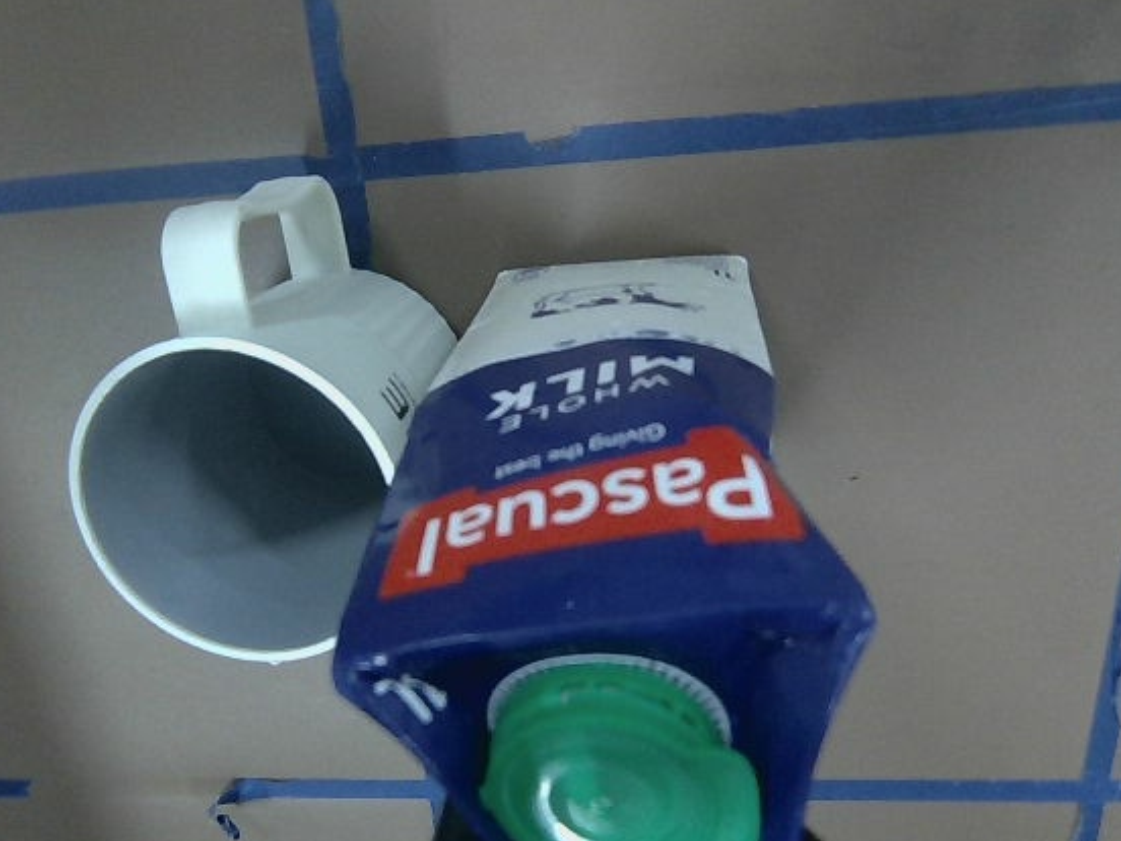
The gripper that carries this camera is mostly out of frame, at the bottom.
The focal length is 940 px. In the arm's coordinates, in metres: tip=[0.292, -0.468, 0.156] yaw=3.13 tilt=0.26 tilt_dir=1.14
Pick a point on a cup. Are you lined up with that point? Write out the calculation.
Cup: pixel (236, 449)
Spot straight below the gripper: (620, 471)
Offset right in the image: about -0.115 m
Offset up in the image: about 0.018 m
Image right, in the arm's axes = (cos(yaw), sin(yaw)) = (cos(3.13), sin(3.13)) = (-1.000, 0.012)
Image up, in the arm's axes = (-sin(yaw), cos(yaw)) = (-0.012, -1.000)
Move = offset right * image right + offset up * image up = -0.115 * (-1.000, 0.012) + 0.018 * (-0.012, -1.000) = (0.115, -0.019) m
Target = tip + move = (0.292, -0.468) + (0.115, -0.019) = (0.407, -0.487) m
Distance to move = sqrt(0.115^2 + (-0.019)^2) = 0.117 m
Lined up (within 0.02 m)? 0.117 >= 0.02, so no
